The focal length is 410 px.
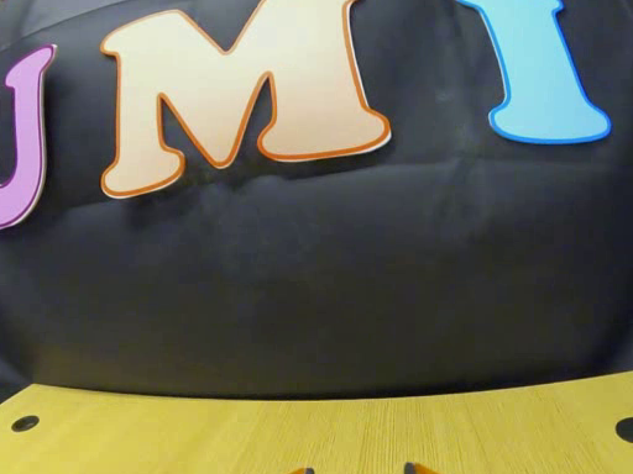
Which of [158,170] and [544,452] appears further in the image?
[158,170]

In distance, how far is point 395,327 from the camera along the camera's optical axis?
46.5 centimetres

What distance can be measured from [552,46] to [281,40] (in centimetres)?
34.5

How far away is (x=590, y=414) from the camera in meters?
0.33

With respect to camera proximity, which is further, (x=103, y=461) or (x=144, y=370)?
(x=144, y=370)

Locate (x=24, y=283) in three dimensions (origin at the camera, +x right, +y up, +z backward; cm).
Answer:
(-43.8, -5.2, -47.2)

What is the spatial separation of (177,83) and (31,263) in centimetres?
34.5

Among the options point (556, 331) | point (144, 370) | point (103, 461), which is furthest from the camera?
point (144, 370)

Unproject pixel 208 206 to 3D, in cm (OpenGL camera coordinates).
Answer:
(-13.1, 4.5, -47.1)

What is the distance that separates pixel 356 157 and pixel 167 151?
0.23 m

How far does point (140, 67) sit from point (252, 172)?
0.24 metres

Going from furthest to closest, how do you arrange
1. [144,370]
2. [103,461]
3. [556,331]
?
[144,370] → [556,331] → [103,461]

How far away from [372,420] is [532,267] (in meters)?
0.29

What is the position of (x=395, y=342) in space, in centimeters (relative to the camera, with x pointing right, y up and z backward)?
(9.7, -14.7, -46.7)

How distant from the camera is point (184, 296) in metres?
0.49

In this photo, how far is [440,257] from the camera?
1.466 feet

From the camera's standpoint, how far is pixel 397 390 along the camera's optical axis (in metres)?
0.48

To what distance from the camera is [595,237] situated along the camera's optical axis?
420mm

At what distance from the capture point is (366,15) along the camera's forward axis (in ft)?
1.42

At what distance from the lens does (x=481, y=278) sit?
444mm

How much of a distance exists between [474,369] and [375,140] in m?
0.35

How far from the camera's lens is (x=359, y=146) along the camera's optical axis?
444mm
